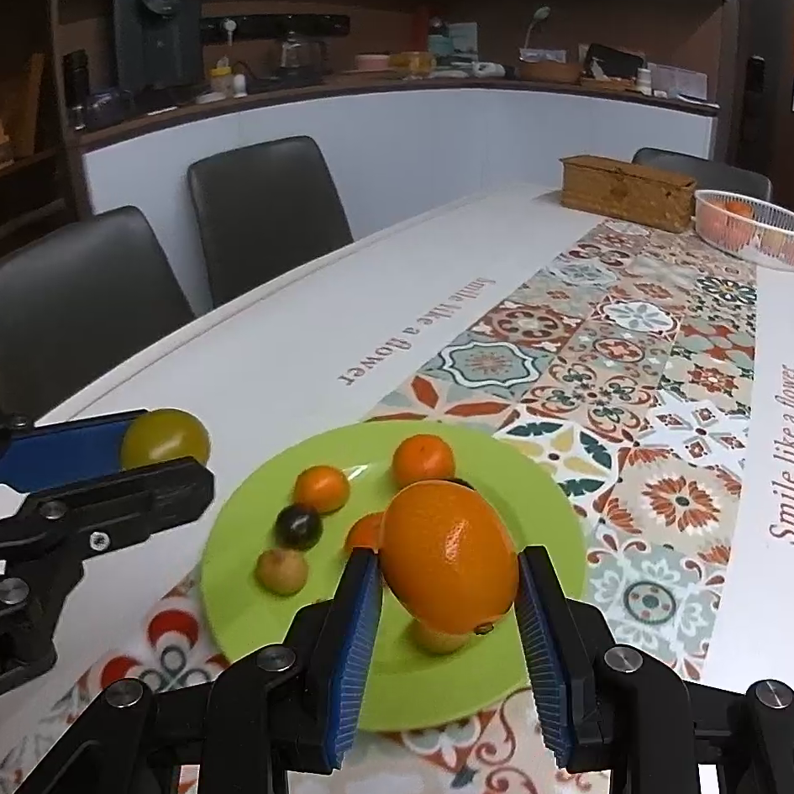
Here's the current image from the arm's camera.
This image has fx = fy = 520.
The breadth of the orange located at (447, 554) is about 29 millimeters.
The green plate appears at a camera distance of 217 millimeters.
